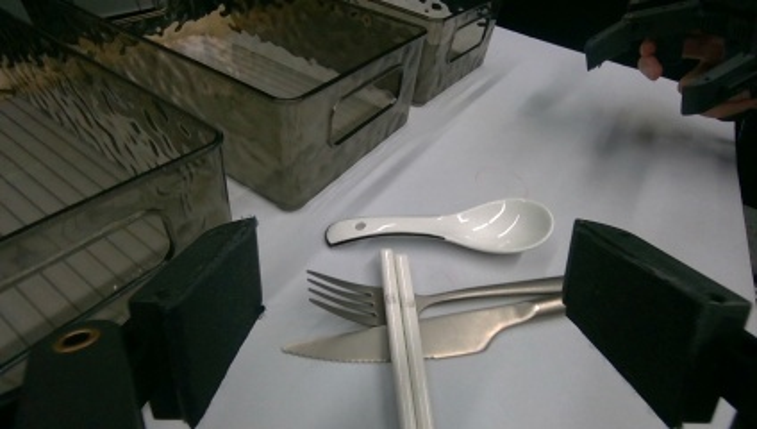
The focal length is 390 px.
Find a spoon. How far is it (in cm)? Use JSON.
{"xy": [465, 222], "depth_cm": 23.9}
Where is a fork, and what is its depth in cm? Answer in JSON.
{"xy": [357, 299], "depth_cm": 19.8}
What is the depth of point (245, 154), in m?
0.230
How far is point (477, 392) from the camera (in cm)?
17.8
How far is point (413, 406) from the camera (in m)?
0.170
